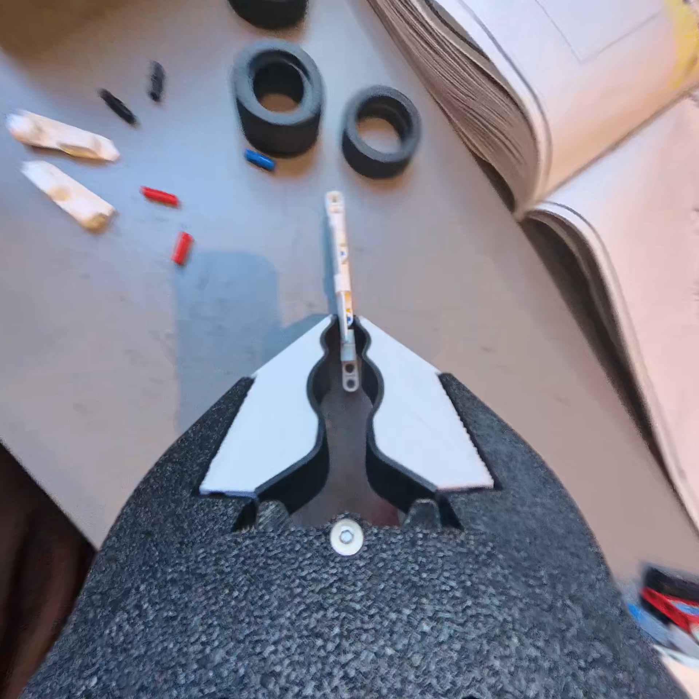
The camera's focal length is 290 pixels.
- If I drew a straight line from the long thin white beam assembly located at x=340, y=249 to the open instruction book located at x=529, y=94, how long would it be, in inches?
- 4.5 in.
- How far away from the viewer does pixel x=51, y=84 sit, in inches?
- 5.5 in.
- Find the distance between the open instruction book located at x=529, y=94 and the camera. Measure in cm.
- 13.9 cm.
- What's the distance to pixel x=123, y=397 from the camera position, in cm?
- 13.9 cm.
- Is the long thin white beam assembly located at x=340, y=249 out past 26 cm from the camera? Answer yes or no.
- No.
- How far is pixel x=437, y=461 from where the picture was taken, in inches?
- 2.7 in.
